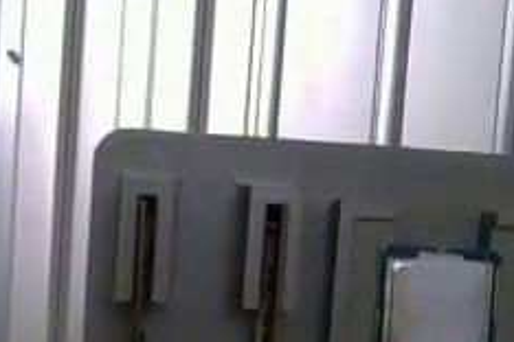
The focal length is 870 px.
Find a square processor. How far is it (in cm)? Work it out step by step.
Location: (440, 290)
Edges: (383, 308), (491, 314)
Size in the image = √((491 − 383)² + (314 − 308)²) = 108 px
Real size ≈ 3.3 cm
Distance = focal length × real size ÷ size in the image = 870 × 3.3 ÷ 108 = 26.6 cm
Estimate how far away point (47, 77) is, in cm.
26.5
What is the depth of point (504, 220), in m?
0.256
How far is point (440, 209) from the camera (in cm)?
26.2
